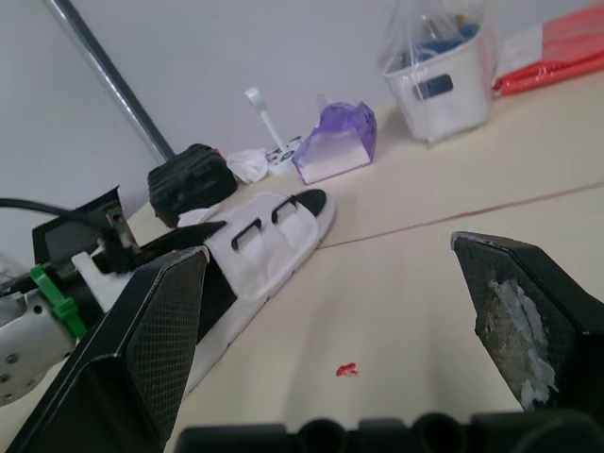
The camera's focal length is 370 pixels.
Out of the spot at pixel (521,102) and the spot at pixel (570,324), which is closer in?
spot at pixel (570,324)
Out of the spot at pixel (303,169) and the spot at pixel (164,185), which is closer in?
spot at pixel (303,169)
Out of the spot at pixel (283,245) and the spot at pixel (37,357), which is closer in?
spot at pixel (37,357)
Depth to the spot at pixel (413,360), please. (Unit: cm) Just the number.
20.0
